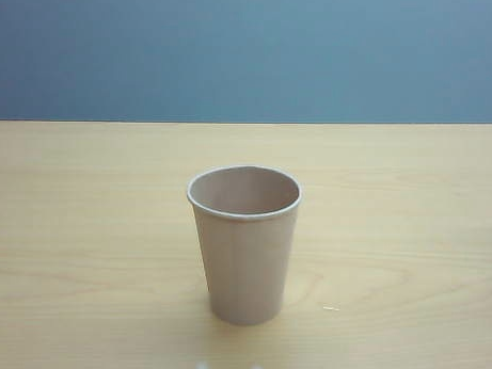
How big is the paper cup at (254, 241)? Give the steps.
Actual size: about 10.9 cm
Opposite edges: (238, 166), (271, 318)
Size in pixels = sqrt((271 - 238)^2 + (318 - 166)^2) = 156 px
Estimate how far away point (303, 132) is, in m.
0.686
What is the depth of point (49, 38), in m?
0.663
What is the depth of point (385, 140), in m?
0.662
